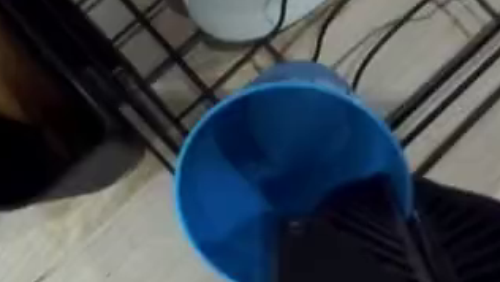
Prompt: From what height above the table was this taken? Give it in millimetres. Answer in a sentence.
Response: The camera is at 315 millimetres.

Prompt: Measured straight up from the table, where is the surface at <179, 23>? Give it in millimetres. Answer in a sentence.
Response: It's 0 millimetres up.

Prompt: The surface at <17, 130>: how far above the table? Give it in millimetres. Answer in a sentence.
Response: Its height is 63 millimetres.

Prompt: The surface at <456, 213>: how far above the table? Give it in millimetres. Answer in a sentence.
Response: Its height is 173 millimetres.

